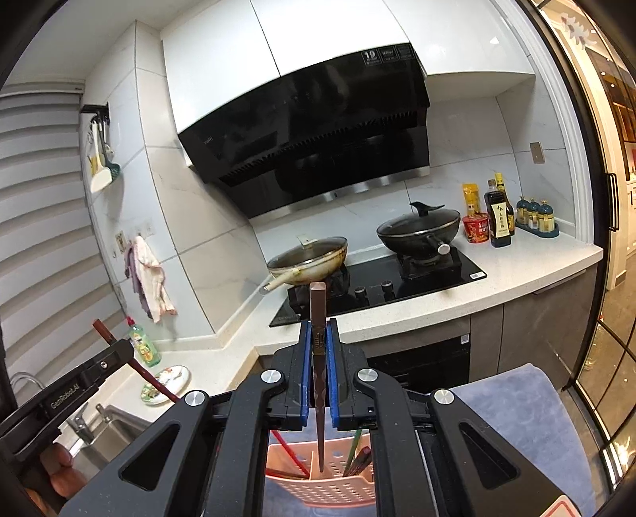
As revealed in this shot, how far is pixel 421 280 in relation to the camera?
0.784 metres

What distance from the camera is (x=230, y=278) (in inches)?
37.58

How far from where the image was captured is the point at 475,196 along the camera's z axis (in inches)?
37.67

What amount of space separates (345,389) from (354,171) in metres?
1.014

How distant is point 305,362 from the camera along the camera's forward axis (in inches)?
3.42

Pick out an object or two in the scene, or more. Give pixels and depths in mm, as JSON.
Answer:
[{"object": "brown chopstick", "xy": [318, 306], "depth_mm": 116}]

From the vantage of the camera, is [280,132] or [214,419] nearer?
[214,419]

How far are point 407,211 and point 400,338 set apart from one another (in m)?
0.656

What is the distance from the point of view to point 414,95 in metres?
0.619

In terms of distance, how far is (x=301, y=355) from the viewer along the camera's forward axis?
0.091 m

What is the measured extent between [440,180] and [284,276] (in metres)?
0.852

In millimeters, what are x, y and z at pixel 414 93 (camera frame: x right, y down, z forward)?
(311, -566, 613)

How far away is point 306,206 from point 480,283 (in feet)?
2.625

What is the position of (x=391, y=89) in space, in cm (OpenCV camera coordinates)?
(23.2, -57.0, 61.6)

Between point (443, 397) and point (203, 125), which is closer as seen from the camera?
point (443, 397)

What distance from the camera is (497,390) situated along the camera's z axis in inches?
13.73

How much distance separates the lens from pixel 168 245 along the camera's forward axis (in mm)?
693

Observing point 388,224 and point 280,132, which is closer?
point 280,132
